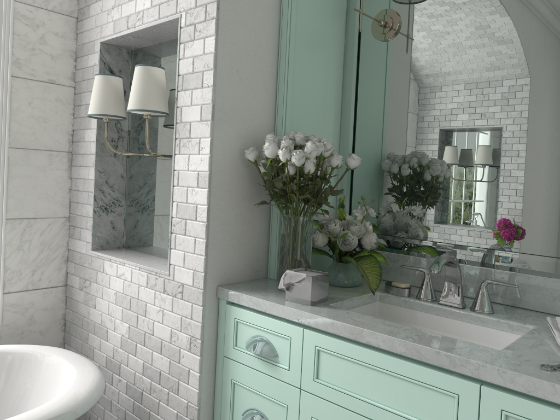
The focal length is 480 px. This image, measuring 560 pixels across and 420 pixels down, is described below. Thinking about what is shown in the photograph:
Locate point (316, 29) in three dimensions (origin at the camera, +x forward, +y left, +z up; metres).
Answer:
(2.26, -0.17, 0.75)

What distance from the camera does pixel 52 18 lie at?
2601 mm

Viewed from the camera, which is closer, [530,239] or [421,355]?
[421,355]

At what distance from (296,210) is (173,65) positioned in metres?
1.03

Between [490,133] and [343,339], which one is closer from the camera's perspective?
[343,339]

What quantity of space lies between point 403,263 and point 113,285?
55.0 inches

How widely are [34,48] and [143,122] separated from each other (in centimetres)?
69

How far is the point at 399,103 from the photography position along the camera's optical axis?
223 centimetres

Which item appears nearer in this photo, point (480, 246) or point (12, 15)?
point (480, 246)

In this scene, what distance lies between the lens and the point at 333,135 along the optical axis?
240 cm

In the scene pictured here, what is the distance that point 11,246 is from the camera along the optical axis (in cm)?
251

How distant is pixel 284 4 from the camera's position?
84.2 inches

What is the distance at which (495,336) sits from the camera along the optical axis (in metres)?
1.70

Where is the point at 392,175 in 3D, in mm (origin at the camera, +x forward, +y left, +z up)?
(2250, -524, 64)

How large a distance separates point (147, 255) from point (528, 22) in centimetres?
200

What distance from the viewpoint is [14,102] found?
2.49 meters

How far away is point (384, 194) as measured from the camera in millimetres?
2278

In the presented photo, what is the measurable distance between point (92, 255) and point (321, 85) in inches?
57.6

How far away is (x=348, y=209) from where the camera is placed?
2.40 meters

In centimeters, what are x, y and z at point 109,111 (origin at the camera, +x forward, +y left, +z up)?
(231, 81, 37)

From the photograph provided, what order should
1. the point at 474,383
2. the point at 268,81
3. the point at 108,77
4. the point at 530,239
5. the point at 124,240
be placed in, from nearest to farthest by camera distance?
the point at 474,383 → the point at 530,239 → the point at 268,81 → the point at 108,77 → the point at 124,240

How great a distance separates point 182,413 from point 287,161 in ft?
3.69

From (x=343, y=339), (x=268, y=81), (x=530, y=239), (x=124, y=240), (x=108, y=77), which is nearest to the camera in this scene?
(x=343, y=339)
